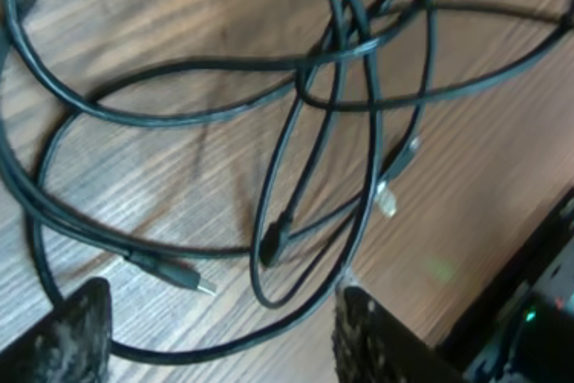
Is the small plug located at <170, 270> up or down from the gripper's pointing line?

down

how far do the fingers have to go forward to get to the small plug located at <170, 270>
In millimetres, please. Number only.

106

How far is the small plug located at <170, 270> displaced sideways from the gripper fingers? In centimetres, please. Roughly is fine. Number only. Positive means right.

-3

